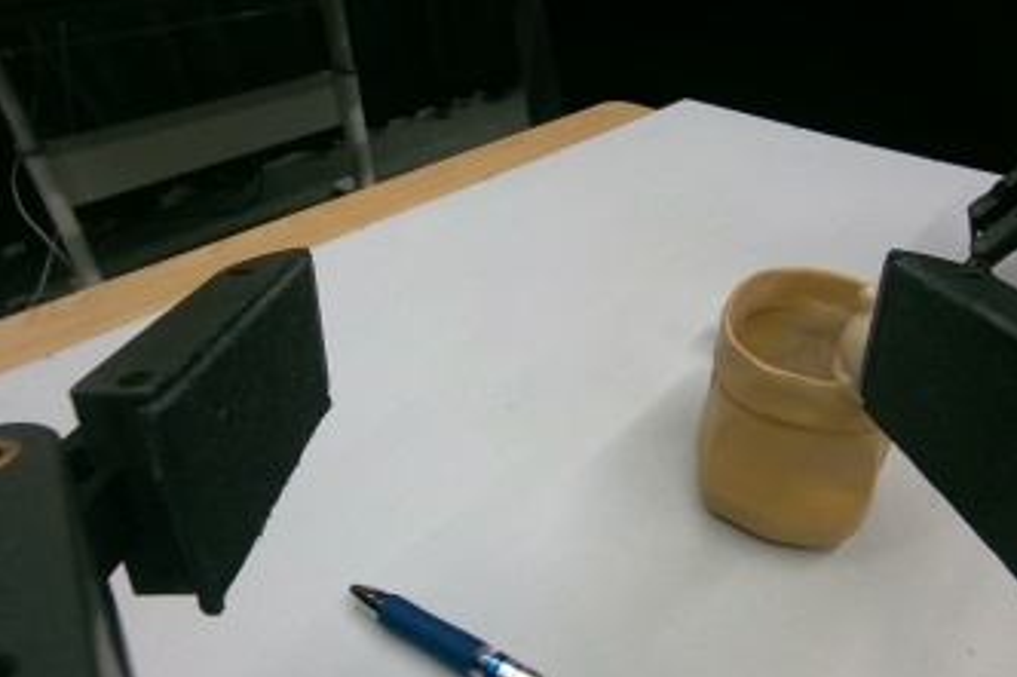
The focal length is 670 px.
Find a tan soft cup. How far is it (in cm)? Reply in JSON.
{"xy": [794, 445], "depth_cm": 22.8}
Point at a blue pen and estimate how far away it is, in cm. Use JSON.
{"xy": [412, 623], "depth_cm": 22.2}
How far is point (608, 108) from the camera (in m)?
0.727
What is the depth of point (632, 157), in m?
0.569
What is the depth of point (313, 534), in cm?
26.3
